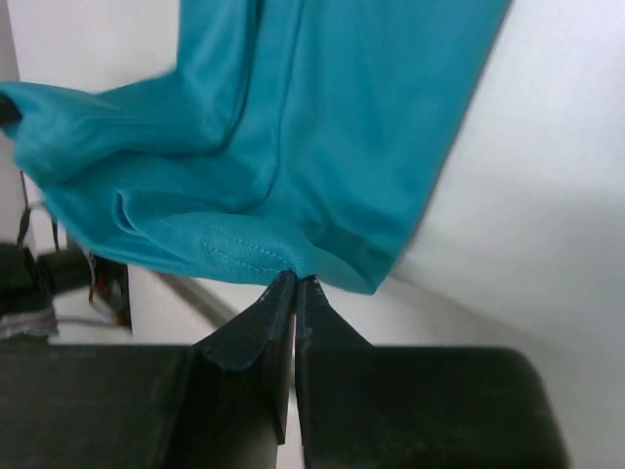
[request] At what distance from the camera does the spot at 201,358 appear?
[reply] 4.0 centimetres
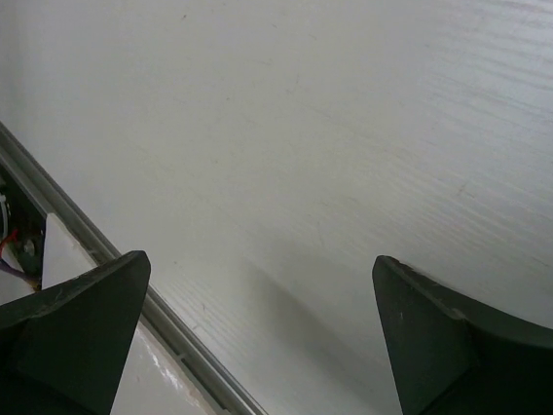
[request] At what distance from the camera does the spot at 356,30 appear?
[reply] 16.1 centimetres
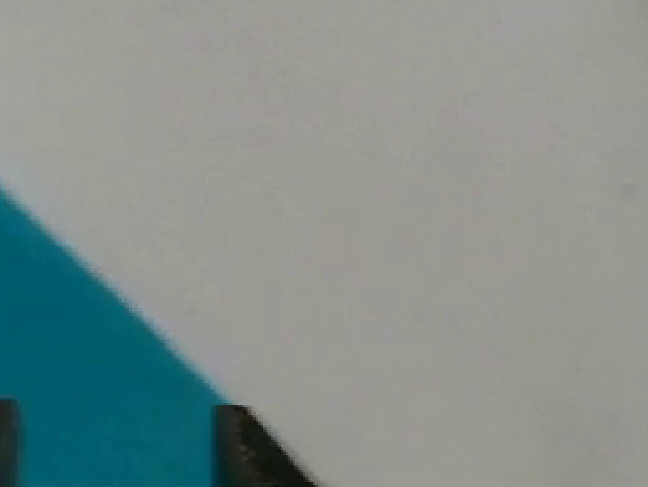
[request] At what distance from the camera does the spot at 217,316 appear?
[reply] 28.6 centimetres
